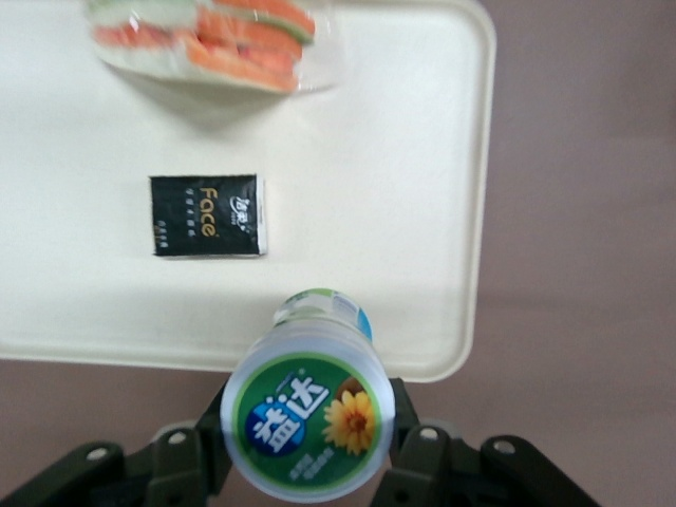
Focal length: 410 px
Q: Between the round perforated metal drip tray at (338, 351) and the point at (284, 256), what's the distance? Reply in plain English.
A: No round perforated metal drip tray in view, so I can't say.
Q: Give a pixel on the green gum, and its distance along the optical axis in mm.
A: (306, 423), 119 mm
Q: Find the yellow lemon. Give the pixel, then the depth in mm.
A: I can't answer that: there isn't a yellow lemon in the photo.
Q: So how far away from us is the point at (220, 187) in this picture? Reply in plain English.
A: 274 mm from the camera.
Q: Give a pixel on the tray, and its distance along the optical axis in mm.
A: (423, 157), 292 mm
